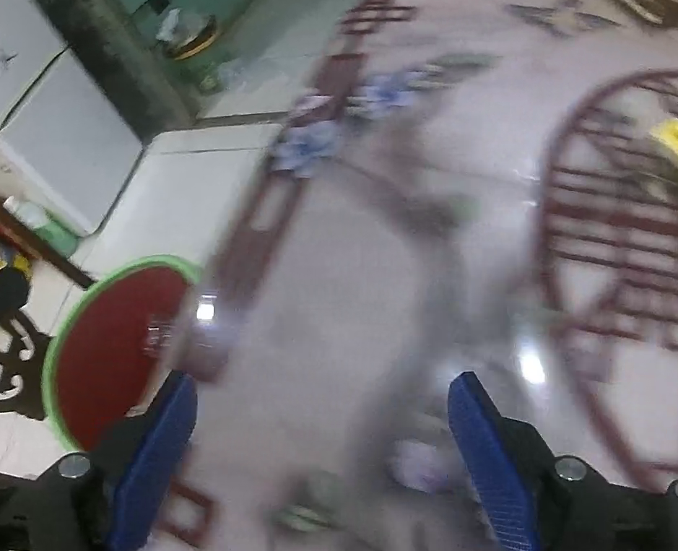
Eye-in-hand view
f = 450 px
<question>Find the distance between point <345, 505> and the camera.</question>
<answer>~227 mm</answer>
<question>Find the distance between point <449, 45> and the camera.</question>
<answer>~401 mm</answer>
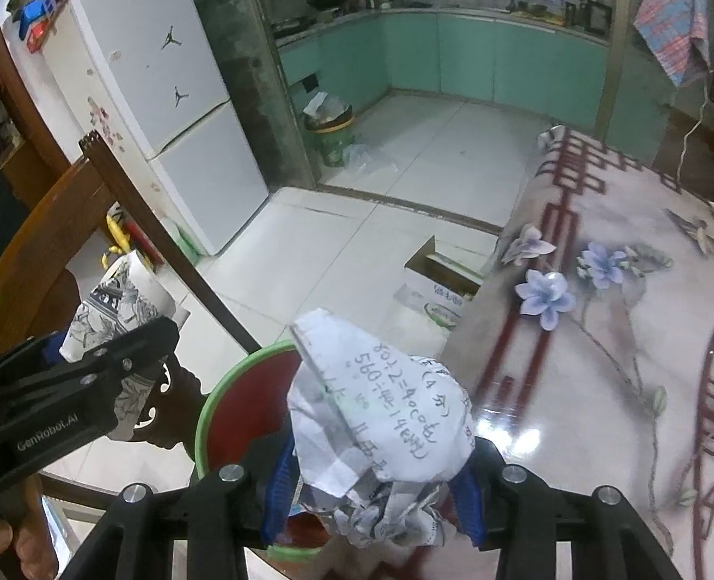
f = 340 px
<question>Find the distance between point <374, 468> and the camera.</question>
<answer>~74 mm</answer>
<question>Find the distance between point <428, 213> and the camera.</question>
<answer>~1434 mm</answer>
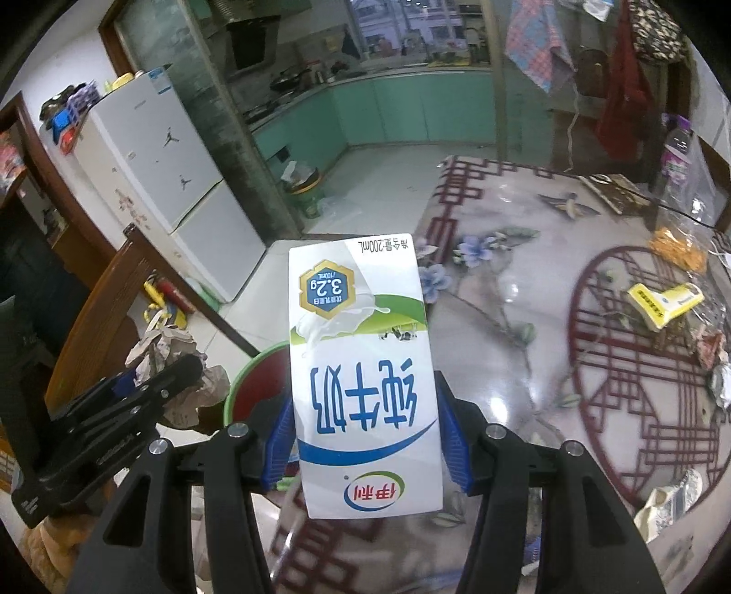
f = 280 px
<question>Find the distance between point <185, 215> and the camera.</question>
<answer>~1196 mm</answer>
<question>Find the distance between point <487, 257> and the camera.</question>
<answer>~373 mm</answer>
